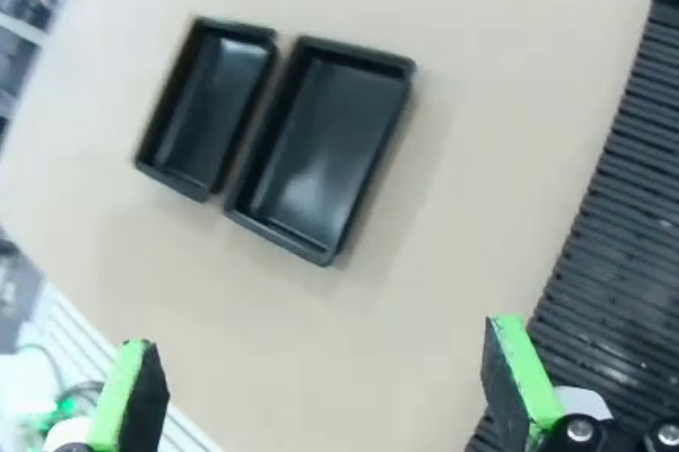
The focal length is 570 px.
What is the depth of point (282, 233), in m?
0.51
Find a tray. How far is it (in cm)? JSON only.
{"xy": [326, 128], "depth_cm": 52.9}
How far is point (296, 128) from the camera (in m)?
0.55
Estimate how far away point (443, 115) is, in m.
0.47
